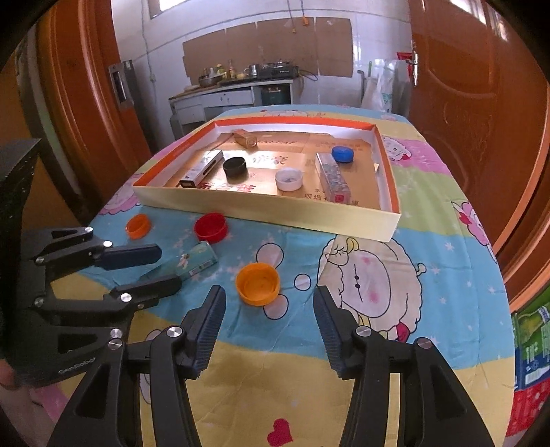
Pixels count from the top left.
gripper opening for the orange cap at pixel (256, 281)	30 millimetres.
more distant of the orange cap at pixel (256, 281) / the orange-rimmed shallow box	The orange-rimmed shallow box.
